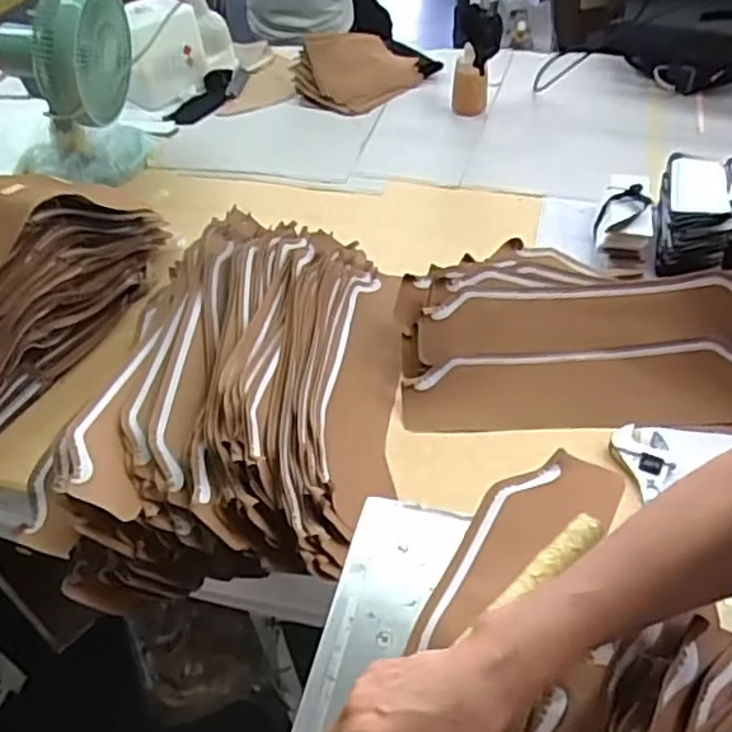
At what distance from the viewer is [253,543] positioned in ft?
2.12

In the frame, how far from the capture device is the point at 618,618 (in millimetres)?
369

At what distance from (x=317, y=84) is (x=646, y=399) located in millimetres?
933

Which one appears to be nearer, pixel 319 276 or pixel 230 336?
pixel 230 336

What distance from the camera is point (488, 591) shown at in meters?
0.51

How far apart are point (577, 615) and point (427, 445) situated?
41.7 cm

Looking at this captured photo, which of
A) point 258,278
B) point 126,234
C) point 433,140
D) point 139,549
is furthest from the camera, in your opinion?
point 433,140

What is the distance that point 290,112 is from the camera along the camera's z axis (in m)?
1.37

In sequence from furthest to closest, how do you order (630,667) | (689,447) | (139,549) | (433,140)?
(433,140) > (689,447) > (139,549) > (630,667)

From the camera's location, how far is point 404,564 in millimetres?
542

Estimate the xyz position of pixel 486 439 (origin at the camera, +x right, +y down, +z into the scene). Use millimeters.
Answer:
(133, 81, 788)

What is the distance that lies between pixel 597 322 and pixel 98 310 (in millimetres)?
637

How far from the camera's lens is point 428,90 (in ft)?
4.70

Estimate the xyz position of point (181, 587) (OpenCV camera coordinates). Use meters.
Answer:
(-0.174, 0.209, 0.662)

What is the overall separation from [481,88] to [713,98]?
462 millimetres

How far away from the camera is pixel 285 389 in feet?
2.41

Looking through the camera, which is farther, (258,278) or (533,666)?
(258,278)

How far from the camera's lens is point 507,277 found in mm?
872

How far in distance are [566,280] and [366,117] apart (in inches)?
25.80

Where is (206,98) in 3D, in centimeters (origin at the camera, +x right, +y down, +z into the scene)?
(-32.9, -55.2, 146.6)

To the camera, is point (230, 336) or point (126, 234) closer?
point (230, 336)

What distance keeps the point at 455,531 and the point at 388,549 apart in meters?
0.06

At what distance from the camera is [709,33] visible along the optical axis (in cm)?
143.0
